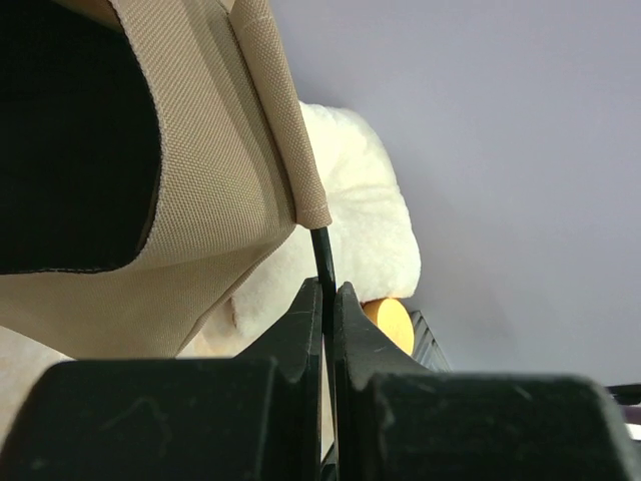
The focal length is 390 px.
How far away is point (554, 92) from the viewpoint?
0.567 m

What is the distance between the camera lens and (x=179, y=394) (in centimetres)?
3.3

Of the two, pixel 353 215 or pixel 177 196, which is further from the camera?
pixel 353 215

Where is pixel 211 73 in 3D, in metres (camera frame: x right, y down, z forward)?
(-0.030, -0.045, 0.104)

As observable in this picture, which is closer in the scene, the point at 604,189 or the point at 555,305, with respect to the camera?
the point at 604,189

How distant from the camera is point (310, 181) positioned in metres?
0.122

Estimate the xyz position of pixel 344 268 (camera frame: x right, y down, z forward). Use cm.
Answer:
(2.5, 3.6, 52.6)

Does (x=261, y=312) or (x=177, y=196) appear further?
(x=261, y=312)

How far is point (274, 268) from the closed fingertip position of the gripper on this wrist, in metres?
0.299

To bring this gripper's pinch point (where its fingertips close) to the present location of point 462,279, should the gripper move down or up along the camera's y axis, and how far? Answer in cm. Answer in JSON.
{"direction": "down", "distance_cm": 5.4}

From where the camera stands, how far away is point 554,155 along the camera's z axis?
59.5 centimetres

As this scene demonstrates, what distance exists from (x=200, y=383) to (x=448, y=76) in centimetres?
68.9

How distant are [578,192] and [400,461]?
0.693m

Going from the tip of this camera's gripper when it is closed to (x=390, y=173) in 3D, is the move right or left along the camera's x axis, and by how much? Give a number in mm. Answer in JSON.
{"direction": "right", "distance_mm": 107}

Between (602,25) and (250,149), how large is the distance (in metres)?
0.615

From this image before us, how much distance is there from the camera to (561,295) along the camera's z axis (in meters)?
0.673

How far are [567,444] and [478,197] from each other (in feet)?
2.293

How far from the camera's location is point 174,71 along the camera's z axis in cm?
9.6

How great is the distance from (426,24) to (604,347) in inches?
24.53

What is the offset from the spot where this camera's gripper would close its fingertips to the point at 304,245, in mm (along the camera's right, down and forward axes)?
(-26, -15, 318)

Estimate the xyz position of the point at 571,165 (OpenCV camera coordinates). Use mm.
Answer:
(373, -114, 588)

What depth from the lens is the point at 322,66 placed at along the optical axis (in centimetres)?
72.3

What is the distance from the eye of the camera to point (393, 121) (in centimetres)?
69.9

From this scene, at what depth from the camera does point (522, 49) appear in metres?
0.566

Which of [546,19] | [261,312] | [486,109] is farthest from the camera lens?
[486,109]

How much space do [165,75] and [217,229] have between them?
0.135 ft

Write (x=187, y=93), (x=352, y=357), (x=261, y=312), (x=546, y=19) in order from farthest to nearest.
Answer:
1. (x=546, y=19)
2. (x=261, y=312)
3. (x=187, y=93)
4. (x=352, y=357)
